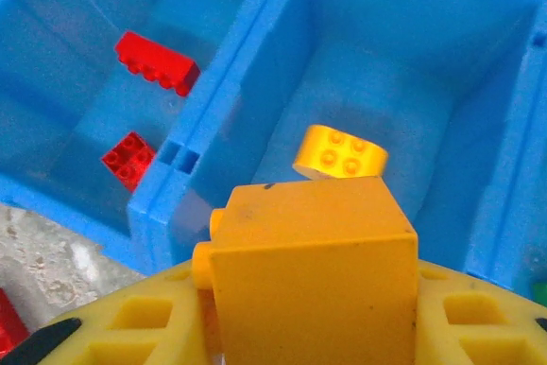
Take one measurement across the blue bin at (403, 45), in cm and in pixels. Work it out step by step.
Physical size ≈ 15.1 cm
Opposite edges: (221, 85), (512, 179)
Apparent size = √((512 - 221)² + (179 - 85)²) = 306 px
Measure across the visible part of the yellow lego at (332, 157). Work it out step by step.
Physical size ≈ 5.8 cm
Opposite edges: (302, 146), (381, 175)
Apparent size = √((381 - 302)² + (175 - 146)²) = 84 px
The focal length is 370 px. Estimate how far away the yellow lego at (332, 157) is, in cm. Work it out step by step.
Depth = focal length × physical size / apparent size = 370 × 5.8 / 84 = 25.5 cm
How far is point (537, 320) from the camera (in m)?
0.061
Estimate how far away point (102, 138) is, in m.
0.298
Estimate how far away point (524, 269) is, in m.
0.264
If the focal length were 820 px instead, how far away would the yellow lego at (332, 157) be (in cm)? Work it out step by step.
Depth = focal length × physical size / apparent size = 820 × 5.8 / 84 = 56.6 cm
